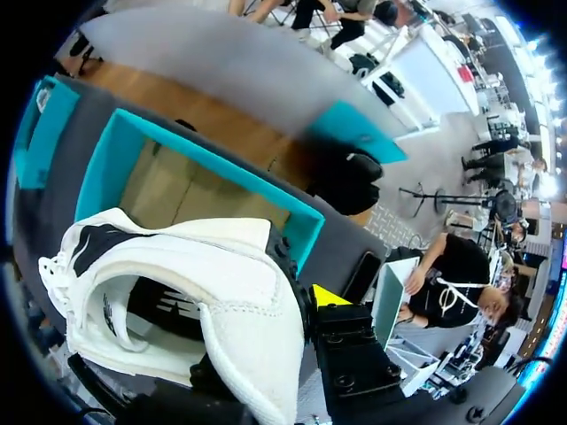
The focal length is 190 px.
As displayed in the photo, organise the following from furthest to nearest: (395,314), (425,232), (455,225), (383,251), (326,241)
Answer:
(455,225)
(425,232)
(395,314)
(383,251)
(326,241)

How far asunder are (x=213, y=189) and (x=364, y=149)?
0.797m

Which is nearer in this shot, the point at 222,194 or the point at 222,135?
the point at 222,194

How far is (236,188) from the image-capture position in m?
0.345

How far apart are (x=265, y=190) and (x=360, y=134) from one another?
2.219ft

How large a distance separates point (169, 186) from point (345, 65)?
1.466 metres

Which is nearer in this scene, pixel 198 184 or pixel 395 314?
pixel 198 184

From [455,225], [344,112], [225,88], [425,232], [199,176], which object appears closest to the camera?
[199,176]

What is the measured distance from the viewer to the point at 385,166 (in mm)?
1464

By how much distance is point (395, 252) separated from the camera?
838mm

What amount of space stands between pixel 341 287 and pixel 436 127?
84.2cm

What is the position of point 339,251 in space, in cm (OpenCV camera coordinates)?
(10.5, 8.1, 44.0)

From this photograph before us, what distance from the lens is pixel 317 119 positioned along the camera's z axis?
80.3 cm

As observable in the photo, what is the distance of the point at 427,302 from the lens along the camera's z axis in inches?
29.49

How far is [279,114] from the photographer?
0.881 m

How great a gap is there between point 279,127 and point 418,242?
1809 mm

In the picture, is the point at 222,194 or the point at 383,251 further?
the point at 383,251

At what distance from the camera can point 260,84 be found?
0.672m

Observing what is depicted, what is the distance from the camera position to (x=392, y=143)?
703 millimetres

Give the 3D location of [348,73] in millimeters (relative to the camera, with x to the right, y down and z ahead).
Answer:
(167, -460, 449)

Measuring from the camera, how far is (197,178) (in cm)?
31.7

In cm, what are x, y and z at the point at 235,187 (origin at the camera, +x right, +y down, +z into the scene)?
(-11.8, -5.9, 34.3)

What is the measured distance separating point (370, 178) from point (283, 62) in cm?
78.0
